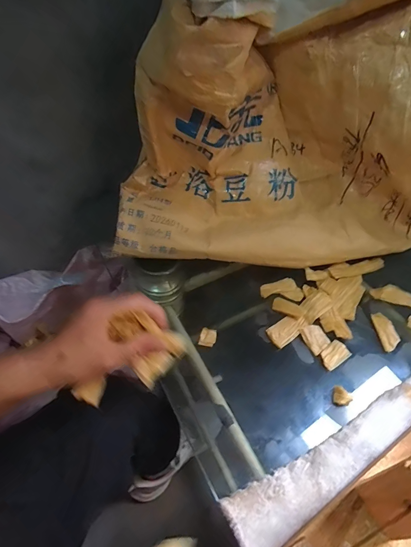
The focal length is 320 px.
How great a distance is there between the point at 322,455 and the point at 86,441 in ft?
0.781

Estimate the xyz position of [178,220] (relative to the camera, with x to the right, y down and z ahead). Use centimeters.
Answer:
(-3.8, -7.6, 45.6)

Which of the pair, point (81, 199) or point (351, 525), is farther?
point (81, 199)

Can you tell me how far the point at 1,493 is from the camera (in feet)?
0.959

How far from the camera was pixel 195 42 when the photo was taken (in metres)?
0.306

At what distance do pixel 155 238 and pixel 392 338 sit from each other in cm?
33.6

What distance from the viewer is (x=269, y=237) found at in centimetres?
45.4

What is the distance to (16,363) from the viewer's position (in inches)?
11.14

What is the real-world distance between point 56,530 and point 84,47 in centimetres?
58.7

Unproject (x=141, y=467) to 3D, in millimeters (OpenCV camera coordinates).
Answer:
(-108, 328, 539)

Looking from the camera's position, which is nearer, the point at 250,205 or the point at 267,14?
the point at 267,14

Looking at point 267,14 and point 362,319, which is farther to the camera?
point 362,319

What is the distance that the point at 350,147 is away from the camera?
17.07 inches

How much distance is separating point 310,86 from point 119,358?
1.360 feet

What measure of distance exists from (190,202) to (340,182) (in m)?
0.234

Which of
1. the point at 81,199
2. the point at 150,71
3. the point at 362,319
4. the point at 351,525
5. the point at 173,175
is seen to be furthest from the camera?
the point at 81,199

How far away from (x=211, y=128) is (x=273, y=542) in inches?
17.49

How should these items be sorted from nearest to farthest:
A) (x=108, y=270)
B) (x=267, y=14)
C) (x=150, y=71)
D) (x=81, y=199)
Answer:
1. (x=267, y=14)
2. (x=150, y=71)
3. (x=81, y=199)
4. (x=108, y=270)

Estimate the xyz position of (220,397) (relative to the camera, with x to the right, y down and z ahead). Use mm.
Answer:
(22, 174, 446)

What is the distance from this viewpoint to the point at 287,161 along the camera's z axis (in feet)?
1.595

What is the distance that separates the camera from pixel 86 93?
0.483 meters

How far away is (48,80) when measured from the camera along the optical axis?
0.408 m

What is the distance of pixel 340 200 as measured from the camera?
485 mm
